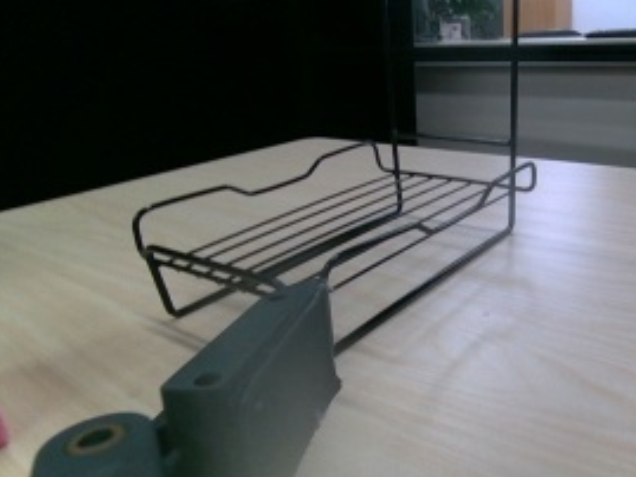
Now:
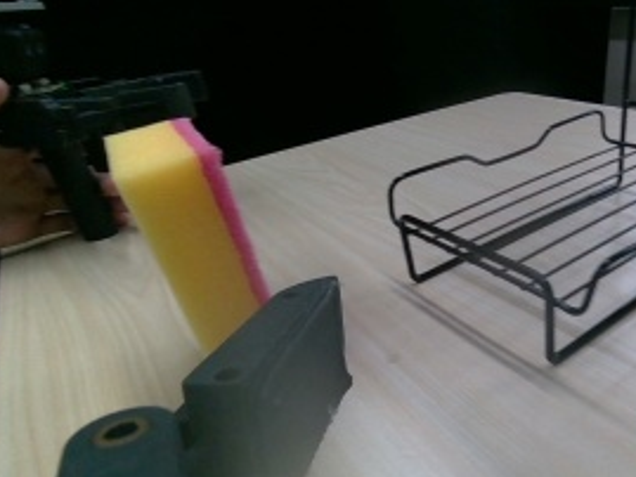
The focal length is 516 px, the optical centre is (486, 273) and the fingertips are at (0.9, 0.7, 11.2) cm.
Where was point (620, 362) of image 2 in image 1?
[375, 359]
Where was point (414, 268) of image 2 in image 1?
[172, 303]
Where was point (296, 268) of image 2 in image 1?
[28, 321]
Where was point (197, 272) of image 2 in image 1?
out of view
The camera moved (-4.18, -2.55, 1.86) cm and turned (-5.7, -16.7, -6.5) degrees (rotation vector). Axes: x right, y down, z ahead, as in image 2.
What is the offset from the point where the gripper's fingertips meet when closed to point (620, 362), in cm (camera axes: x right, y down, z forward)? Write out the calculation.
In image 1: (375, 359)
Lens distortion: small
With the camera's turn undone = (375, 359) rotated by (5.7, 16.7, 6.5) degrees = (521, 301)
Disparity in x = 521 - 620 = -99 px
Pixels from centre = 521 - 486 = 35 px
Depth = (focal length · move right - pixels from centre · move ahead) / disparity = (516 · (-4.18) - 35 · 1.86) / (-99) = (-2156.88 - 65.1) / (-99) = -2221.98 / (-99) = 22.4 cm
Right of the camera = (x - centre x) · depth / focal length = (620 - 486) · 22.4 / 516 = 5.8 cm
Down from the camera = (y - centre y) · depth / focal length = (362 - 273) · 22.4 / 516 = 3.9 cm
Offset = (right, down, depth) - fingertips = (5.8, 3.9, 22.4) - (0.9, 0.7, 11.2) = (4.9, 3.2, 11.2) cm
Between the fingers? no
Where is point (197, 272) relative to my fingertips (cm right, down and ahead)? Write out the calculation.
In image 1: out of view, so can't triangulate
Estimated depth ≈ 17.9 cm
Right of the camera = (x - centre x) · depth / focal length = (197 - 486) · 17.9 / 516 = -10.0 cm
Down from the camera = (y - centre y) · depth / focal length = (272 - 273) · 17.9 / 516 = 0.0 cm
Offset = (right, down, depth) - fingertips = (-10.0, 0.0, 17.9) - (0.9, 0.7, 11.2) = (-10.9, -0.7, 6.7) cm
Between the fingers? no
